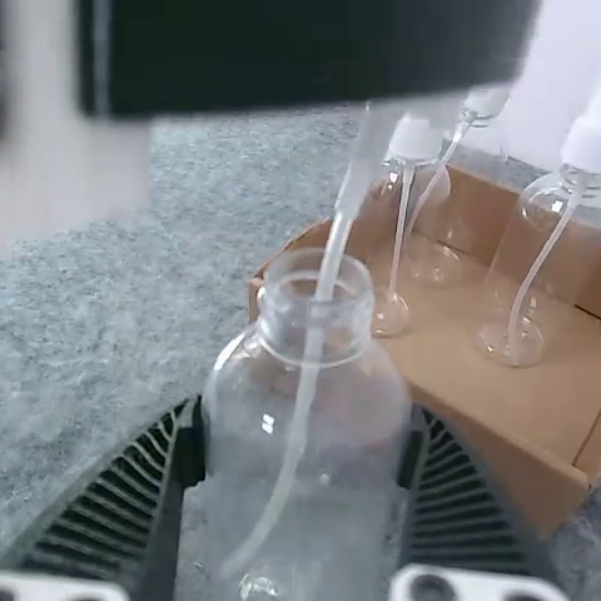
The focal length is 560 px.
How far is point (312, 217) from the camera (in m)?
0.365
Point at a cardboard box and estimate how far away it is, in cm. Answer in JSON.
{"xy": [546, 422], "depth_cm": 26.7}
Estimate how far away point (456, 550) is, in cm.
8.4
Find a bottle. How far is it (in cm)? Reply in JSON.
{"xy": [346, 416], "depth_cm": 10.7}
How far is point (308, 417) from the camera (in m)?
0.106
